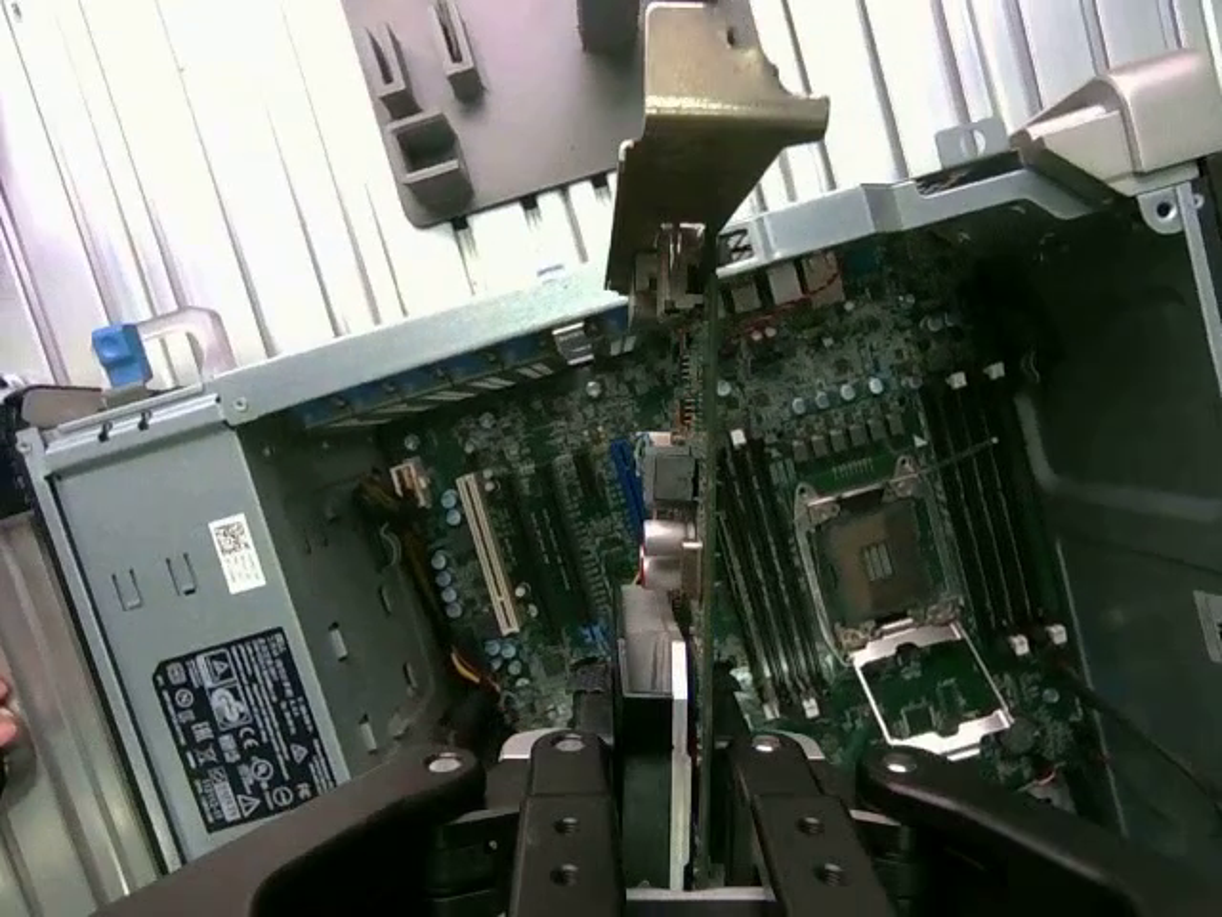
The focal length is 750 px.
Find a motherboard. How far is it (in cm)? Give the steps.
Position in the image: (884, 593)
Edges: (446, 623), (1032, 498)
Apparent span = √((1032 − 446)² + (623 − 498)²) = 599 px
Physical span ≈ 32.3 cm
Depth = focal length × physical span / apparent span = 750 × 32.3 / 599 = 40.4 cm
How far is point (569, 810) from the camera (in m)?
0.09
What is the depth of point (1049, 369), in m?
0.37
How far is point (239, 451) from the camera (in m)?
0.26
